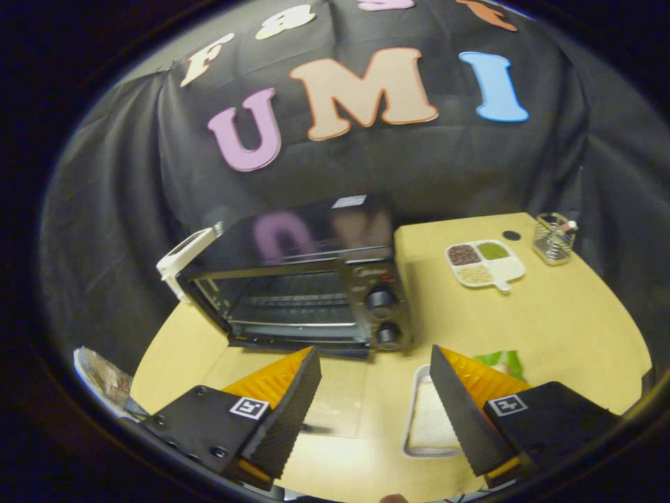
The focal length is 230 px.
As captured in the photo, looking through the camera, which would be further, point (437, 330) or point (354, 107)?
point (354, 107)

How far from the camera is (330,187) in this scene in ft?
2.369

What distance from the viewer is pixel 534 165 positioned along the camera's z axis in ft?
1.580

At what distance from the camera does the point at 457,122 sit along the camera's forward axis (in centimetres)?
48.9

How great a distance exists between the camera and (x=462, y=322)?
1.054 ft

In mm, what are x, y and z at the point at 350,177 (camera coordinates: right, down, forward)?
(39, -265, 686)

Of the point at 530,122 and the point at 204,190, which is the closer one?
the point at 530,122

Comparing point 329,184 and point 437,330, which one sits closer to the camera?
point 437,330

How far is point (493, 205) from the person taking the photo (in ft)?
2.008

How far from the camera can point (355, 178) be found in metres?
0.683

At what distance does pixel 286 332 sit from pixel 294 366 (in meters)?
0.283

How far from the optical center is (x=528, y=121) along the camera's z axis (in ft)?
1.297

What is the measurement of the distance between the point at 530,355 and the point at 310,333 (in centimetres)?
36.5

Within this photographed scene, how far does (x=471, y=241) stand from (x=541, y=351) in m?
0.377

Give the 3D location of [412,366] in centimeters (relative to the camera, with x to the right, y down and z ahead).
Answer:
(10.8, 19.8, 28.8)

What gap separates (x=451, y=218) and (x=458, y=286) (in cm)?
38.3

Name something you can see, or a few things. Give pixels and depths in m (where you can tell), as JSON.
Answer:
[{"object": "white tray", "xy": [426, 419], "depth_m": 0.196}, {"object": "small black disc", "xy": [512, 235], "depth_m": 0.475}, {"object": "wire cup", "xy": [553, 238]}, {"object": "black toaster oven", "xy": [304, 293], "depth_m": 0.448}]

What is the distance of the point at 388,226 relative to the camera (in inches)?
10.94
